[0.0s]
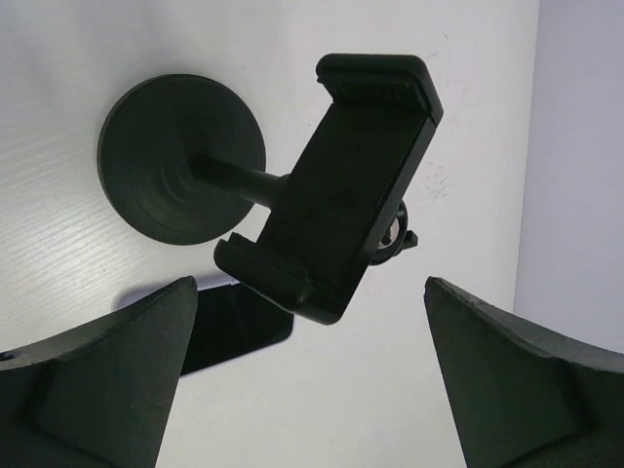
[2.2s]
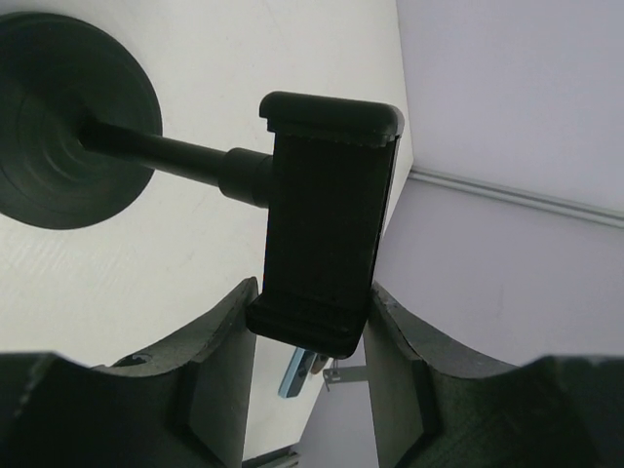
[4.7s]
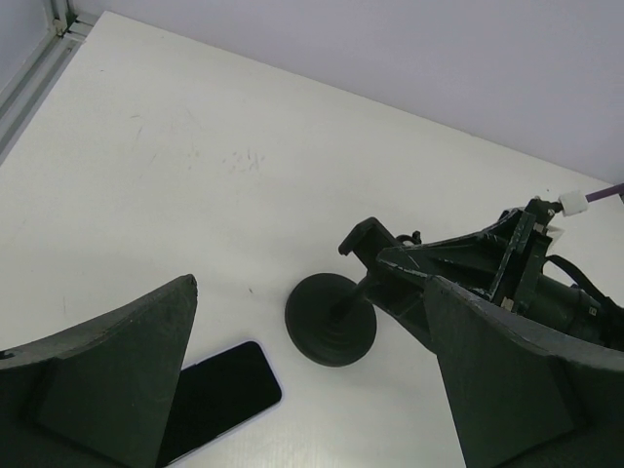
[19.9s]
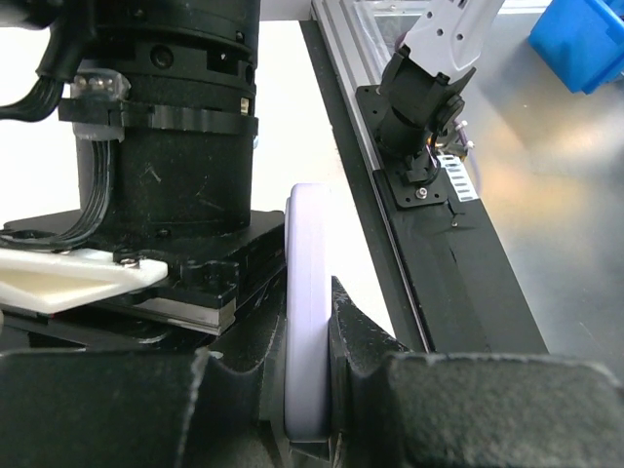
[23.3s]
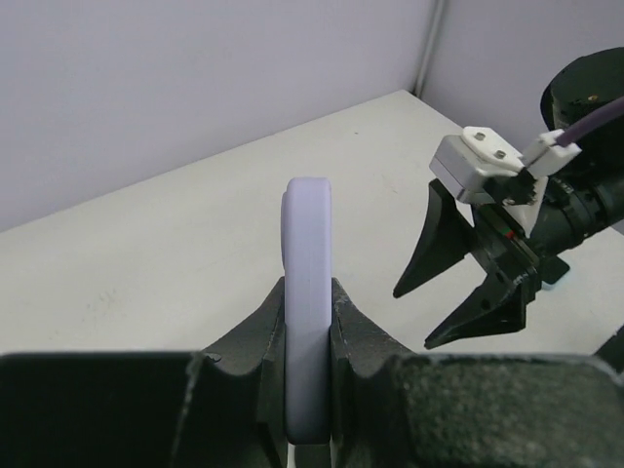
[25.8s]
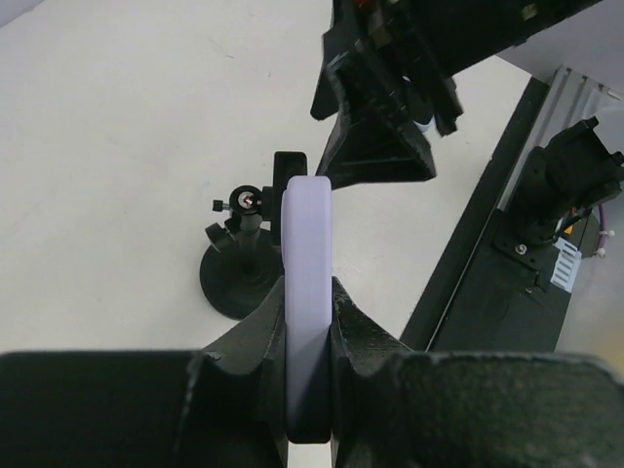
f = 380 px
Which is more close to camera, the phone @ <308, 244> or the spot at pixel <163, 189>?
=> phone @ <308, 244>
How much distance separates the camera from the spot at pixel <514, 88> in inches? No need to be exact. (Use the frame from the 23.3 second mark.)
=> 33
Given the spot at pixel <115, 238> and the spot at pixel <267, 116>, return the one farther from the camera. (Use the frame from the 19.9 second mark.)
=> spot at pixel <267, 116>
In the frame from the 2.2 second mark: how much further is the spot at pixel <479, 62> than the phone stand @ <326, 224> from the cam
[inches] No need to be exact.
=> 19
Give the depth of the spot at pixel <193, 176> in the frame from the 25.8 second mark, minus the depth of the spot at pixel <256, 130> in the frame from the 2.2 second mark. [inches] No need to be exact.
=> 5
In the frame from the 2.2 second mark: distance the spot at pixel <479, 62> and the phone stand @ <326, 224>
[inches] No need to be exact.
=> 24
